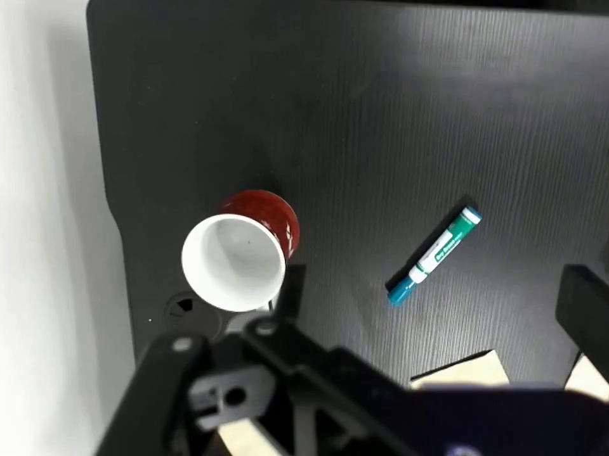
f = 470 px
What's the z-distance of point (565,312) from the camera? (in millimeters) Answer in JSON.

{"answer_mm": 148}

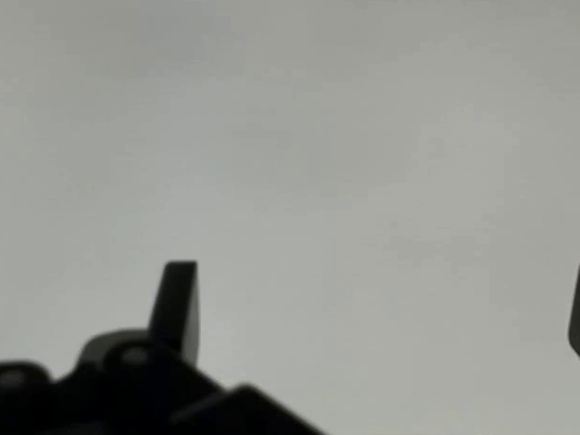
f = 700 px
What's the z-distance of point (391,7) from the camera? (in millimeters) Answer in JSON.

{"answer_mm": 435}

